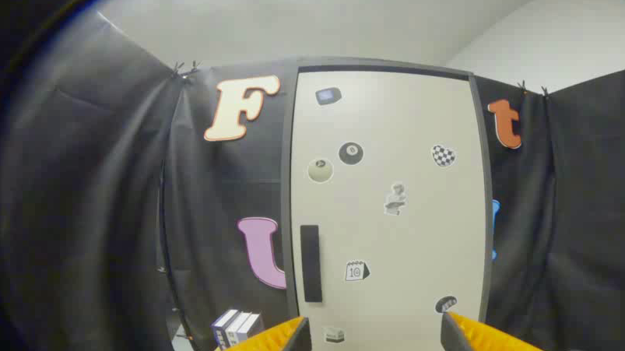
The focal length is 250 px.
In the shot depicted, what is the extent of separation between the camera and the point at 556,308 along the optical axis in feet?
1.835

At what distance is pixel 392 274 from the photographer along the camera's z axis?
37.7 cm

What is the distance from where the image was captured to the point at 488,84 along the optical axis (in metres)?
0.970

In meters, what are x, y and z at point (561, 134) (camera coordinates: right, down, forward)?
(1.089, -0.301, 0.741)

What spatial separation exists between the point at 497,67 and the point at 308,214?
1795 millimetres

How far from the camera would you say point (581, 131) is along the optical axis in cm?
61.8

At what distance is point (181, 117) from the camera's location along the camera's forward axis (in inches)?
41.88

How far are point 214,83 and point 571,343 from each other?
210.4cm

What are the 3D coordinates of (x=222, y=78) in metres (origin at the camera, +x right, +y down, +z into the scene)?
(-0.451, -0.533, 1.084)

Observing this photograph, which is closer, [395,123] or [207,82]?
[395,123]

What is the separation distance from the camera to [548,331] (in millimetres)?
548

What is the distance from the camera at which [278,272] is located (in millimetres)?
902

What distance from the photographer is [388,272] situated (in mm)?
379

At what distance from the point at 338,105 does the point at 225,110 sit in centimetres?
74.9

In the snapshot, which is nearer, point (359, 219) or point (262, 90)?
point (359, 219)

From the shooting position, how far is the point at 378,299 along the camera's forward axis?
372mm

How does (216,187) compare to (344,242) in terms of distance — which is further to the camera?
(216,187)

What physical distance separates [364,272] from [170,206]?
921mm

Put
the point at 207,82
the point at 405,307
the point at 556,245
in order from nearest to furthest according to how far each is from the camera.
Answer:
the point at 405,307, the point at 556,245, the point at 207,82

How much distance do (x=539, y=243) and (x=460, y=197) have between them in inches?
34.54

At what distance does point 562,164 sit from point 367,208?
1.057m

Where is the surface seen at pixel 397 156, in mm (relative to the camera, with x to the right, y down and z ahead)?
(142, -40, 419)

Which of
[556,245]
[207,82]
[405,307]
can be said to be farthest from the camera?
[207,82]
